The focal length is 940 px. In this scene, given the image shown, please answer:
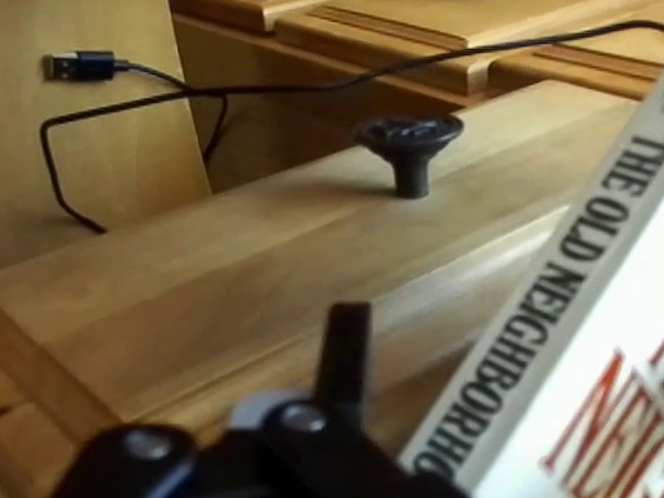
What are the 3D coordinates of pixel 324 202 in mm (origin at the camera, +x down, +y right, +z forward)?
(-13, -2, 262)

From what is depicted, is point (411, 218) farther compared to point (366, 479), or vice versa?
point (411, 218)

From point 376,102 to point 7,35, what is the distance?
17.1 centimetres

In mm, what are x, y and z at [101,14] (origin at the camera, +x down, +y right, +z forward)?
(-112, -109, 458)

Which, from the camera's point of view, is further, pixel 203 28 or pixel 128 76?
pixel 203 28

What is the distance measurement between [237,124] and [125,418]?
15.35 inches

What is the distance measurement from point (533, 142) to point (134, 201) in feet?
0.871

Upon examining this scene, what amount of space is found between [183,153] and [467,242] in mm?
300

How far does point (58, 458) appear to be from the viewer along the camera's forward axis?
0.594ft

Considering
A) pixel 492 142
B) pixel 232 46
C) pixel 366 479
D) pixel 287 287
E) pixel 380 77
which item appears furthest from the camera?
pixel 232 46

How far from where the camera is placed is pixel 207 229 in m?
0.252

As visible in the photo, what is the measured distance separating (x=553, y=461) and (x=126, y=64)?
38.1 centimetres

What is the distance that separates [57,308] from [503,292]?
0.102 m

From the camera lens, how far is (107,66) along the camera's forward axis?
0.464 meters

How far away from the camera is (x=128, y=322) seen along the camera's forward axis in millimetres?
211

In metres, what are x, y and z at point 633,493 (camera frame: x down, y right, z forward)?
(0.041, 0.051, 0.156)

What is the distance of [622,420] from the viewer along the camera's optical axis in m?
0.146

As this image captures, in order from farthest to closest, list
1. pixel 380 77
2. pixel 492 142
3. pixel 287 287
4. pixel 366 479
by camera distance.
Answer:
pixel 380 77 > pixel 492 142 > pixel 287 287 > pixel 366 479

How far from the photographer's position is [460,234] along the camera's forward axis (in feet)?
0.789

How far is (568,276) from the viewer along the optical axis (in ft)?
0.451

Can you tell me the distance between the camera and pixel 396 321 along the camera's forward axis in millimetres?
207

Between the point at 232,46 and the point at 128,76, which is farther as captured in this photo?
the point at 232,46

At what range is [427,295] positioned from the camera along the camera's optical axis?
0.708ft
